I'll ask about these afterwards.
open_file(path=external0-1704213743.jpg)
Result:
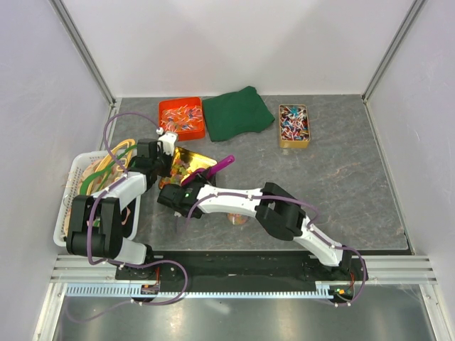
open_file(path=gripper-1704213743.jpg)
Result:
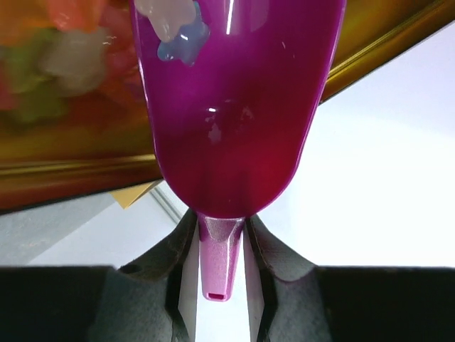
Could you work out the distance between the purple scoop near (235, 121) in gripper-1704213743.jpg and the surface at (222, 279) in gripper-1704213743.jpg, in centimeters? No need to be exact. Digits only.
8
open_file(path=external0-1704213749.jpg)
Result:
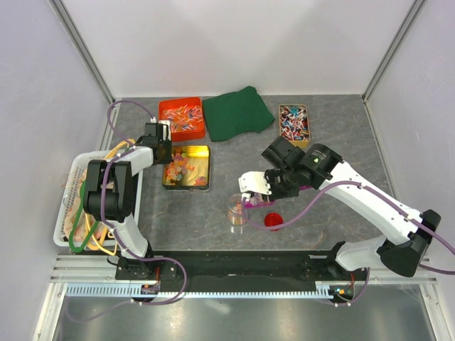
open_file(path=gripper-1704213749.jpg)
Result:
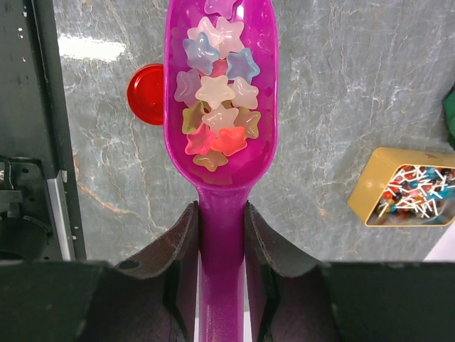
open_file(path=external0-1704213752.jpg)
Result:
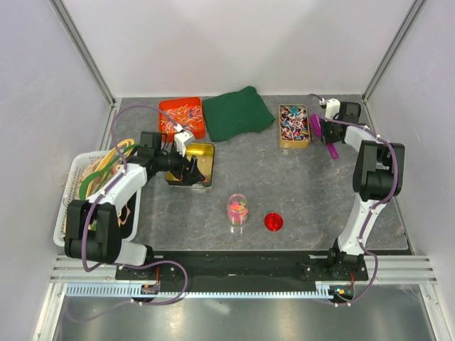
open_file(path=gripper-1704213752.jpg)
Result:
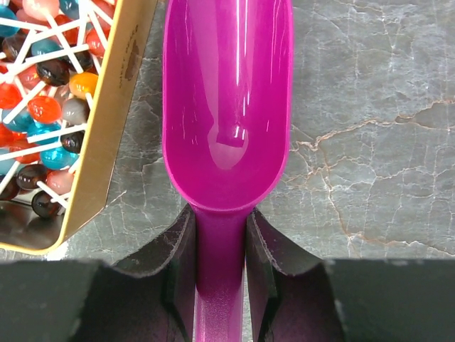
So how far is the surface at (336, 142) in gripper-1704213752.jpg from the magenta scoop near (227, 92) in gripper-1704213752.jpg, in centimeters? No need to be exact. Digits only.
9
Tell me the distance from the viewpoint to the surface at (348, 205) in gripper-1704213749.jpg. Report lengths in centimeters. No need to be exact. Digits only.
47
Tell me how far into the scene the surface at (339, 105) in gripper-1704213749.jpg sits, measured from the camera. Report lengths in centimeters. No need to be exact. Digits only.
36
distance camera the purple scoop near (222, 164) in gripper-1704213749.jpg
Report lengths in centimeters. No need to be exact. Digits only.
13
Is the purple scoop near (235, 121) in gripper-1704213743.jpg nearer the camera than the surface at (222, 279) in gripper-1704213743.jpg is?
yes
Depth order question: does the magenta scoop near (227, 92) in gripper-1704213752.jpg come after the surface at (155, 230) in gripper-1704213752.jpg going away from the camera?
no
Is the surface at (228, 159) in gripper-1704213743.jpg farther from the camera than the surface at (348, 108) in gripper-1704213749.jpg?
no
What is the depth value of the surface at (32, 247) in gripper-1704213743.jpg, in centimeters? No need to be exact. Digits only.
49
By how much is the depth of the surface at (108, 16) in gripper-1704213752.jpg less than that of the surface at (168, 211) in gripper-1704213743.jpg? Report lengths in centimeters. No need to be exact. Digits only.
80
